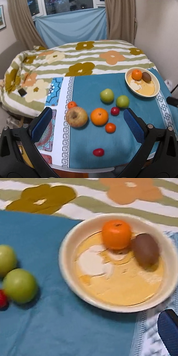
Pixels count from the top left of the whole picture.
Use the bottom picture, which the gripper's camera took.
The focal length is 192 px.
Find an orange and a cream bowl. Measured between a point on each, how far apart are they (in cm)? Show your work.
Orange: pixel (117, 234), depth: about 31.8 cm
Cream bowl: pixel (169, 290), depth: about 25.7 cm
Gap in the image plane: about 11.2 cm
Depth gap = 31.8 - 25.7 = 6.1 cm
Straight-line distance = sqrt(gap in the image plane^2 + depth gap^2) = sqrt(11.2^2 + 6.1^2) = 12.8 cm
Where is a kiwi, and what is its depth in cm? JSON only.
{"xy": [146, 248], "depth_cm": 30.5}
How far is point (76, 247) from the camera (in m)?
0.347
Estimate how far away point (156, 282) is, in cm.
29.9
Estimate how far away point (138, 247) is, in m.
0.311
